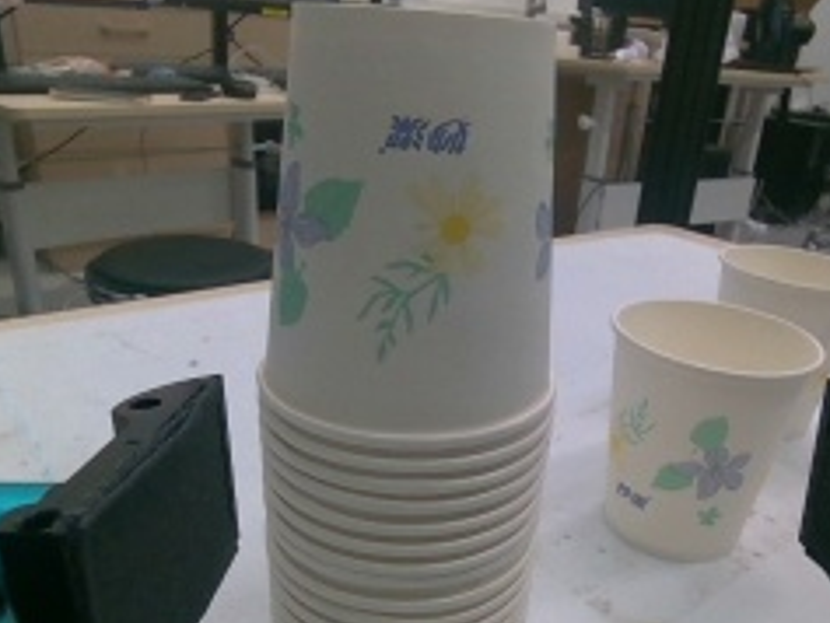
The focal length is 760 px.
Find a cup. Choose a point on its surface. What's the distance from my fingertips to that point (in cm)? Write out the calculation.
Where the fingertips would meet: at (517, 462), depth ~ 11.4 cm
Cup: at (684, 474), depth ~ 26.2 cm
Forward = object depth - fingertip depth = 26.2 - 11.4 = 14.8 cm
Right of the fingertips ~ 7.0 cm
Down from the fingertips ~ 1.4 cm
Straight-line distance = sqrt(forward**2 + right**2 + down**2) = sqrt(14.8**2 + 7.0**2 + 1.4**2) = 16.4 cm
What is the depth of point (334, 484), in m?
0.165
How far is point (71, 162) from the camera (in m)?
1.830
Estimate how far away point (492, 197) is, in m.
0.143
